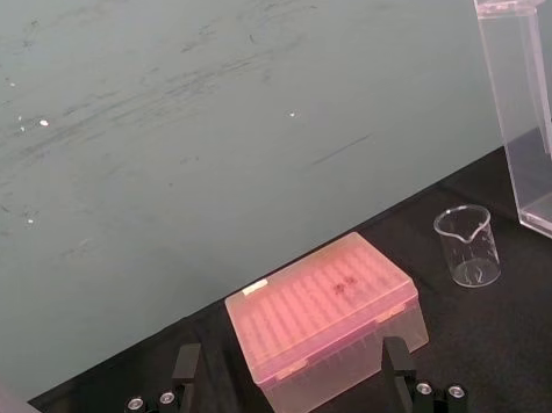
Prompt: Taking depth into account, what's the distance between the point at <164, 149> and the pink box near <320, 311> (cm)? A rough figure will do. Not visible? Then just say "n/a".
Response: 39 cm

